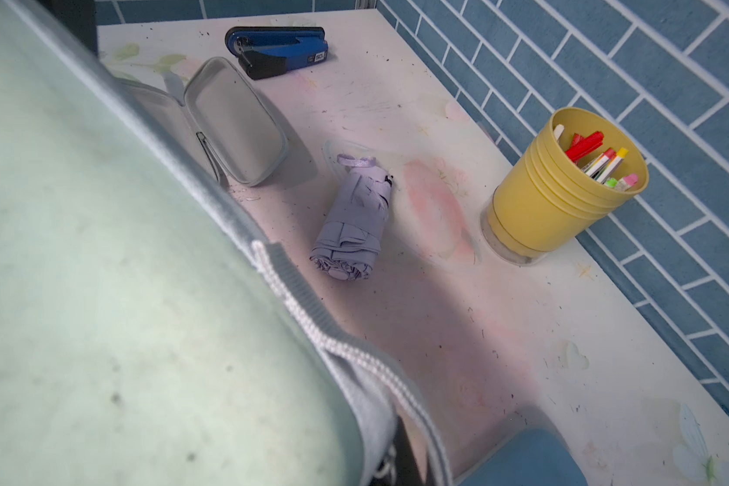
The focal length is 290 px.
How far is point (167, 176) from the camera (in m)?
0.06
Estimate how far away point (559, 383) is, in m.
0.36
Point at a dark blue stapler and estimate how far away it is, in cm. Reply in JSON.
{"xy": [270, 50], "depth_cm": 45.6}
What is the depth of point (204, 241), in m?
0.06
